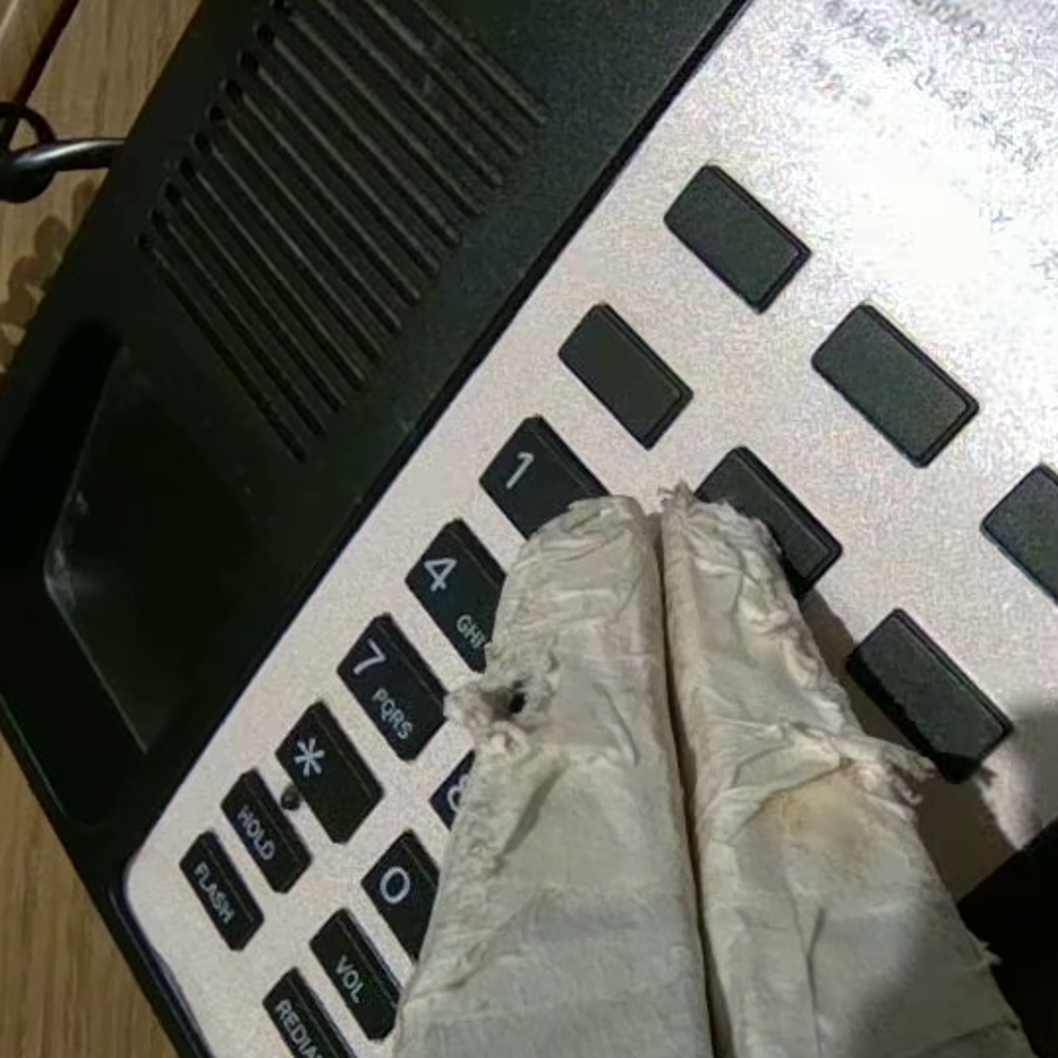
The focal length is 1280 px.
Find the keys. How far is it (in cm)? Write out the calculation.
Pixel: (381, 690)
Edge pixels: (359, 638), (432, 736)
Span in pixels = √((432 - 359)² + (736 - 638)²) = 122 px
True span ≈ 1.5 cm
Distance = focal length · true span / span in pixels = 1280 · 1.5 / 122 = 15.7 cm
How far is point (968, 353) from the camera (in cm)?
11.4
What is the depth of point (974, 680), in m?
0.114
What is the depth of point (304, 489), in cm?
16.2
